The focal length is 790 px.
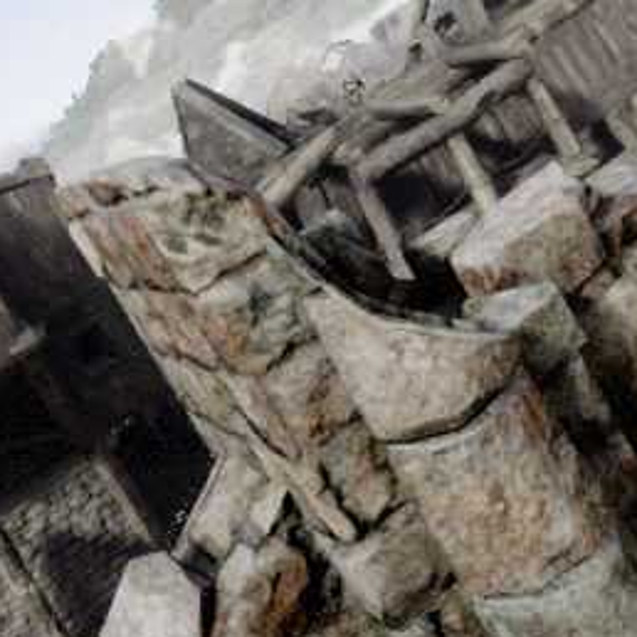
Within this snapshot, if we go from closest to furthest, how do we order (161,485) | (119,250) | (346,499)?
(346,499) → (119,250) → (161,485)

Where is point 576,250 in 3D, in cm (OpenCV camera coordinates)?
(119, -34, 377)

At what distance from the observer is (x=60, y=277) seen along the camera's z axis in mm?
15915

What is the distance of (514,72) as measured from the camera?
16.0 m

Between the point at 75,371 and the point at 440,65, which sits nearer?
the point at 75,371

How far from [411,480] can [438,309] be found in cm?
125

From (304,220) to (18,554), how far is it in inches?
352

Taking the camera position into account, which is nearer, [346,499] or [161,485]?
[346,499]

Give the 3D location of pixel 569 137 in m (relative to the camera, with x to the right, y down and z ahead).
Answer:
(5.16, -3.86, 16.45)

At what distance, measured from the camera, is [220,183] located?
2.71m

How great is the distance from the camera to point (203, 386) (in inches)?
129

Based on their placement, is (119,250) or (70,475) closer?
(119,250)

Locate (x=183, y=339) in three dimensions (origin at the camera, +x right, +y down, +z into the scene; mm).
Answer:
(-534, 66, 3093)

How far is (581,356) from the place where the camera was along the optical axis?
3406 mm

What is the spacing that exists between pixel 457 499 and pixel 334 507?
431 mm

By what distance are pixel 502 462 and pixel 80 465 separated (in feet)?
47.1

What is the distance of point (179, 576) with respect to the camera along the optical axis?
125 inches

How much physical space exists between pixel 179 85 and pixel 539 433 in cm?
1934

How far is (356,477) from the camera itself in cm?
291

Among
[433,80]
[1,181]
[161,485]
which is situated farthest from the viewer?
[161,485]

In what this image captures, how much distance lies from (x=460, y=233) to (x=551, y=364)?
1.06m

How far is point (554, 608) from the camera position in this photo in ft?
9.88

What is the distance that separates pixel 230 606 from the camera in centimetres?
307
